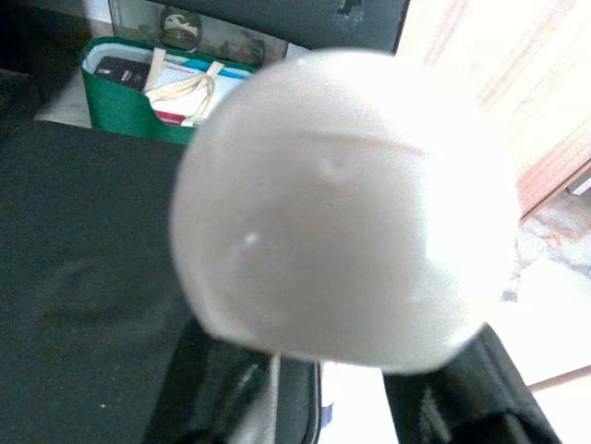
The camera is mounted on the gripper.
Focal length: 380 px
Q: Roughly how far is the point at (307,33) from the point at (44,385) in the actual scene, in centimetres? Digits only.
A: 36.6
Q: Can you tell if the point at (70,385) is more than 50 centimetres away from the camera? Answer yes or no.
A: No
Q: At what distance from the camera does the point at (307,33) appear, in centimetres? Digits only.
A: 33.6
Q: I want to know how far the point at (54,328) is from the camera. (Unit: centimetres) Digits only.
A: 32.2
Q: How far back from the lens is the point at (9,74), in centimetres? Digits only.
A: 88.3
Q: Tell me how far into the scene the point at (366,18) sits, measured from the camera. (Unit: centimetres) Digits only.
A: 33.1
